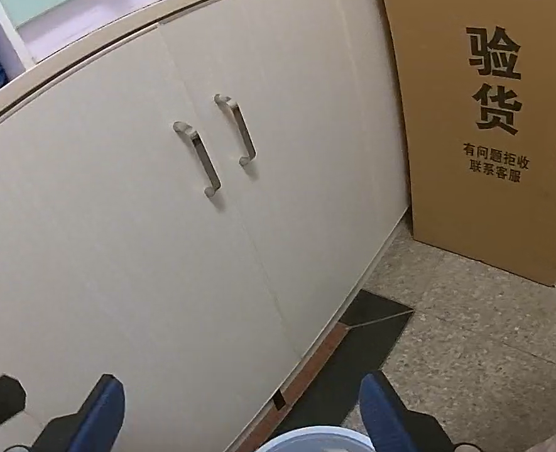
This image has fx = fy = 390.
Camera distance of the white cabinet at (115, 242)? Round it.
0.38 metres, roughly.
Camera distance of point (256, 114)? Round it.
0.51 metres, roughly.
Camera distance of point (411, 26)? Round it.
0.66 metres, roughly.
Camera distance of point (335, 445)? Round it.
0.49 metres, roughly.
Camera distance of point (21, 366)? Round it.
0.31 metres, roughly.
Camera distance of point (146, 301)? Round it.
0.43 metres, roughly.
